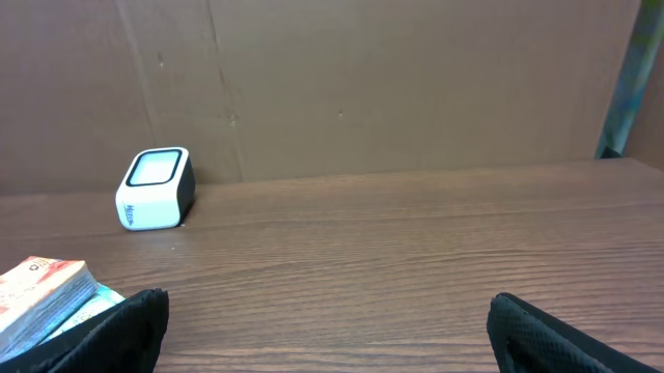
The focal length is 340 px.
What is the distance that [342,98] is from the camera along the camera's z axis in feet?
1.908

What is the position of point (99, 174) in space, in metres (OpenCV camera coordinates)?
(-0.447, -0.021, 0.649)

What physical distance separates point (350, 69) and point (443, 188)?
0.251 m

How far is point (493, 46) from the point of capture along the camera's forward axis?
1.785 feet

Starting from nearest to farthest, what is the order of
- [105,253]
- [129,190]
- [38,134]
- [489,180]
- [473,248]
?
[473,248] → [105,253] → [129,190] → [489,180] → [38,134]

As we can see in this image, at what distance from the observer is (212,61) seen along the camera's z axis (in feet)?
1.817

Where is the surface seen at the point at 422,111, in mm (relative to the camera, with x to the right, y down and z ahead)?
(165, -130, 591)

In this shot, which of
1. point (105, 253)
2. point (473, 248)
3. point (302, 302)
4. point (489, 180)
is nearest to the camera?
point (302, 302)

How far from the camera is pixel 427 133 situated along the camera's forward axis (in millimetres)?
609

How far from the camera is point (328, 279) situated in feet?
1.231

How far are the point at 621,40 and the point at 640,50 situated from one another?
0.047 meters

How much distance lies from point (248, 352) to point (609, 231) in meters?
0.451

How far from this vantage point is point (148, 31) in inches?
21.01

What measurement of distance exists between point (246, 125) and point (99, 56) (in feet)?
0.855

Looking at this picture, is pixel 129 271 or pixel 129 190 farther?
pixel 129 190

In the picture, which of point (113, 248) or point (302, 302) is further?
point (113, 248)

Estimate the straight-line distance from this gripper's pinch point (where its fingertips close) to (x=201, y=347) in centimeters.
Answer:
26.4

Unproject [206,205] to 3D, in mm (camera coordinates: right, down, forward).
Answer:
(-203, 34, 559)

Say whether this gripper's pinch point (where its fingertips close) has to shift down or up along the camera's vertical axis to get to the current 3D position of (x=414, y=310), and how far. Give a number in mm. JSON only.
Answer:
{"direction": "down", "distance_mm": 87}

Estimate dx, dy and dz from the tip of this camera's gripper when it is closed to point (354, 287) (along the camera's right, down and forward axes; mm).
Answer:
(27, 75, 266)

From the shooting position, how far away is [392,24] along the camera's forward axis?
53.0 cm

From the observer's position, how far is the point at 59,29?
0.534m

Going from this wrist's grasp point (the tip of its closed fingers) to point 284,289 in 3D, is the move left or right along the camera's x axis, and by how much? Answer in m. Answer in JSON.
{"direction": "left", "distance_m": 0.048}

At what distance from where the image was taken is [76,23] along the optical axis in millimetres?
529

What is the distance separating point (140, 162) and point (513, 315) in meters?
0.568

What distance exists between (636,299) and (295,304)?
33.0cm

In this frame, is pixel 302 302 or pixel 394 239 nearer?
pixel 302 302
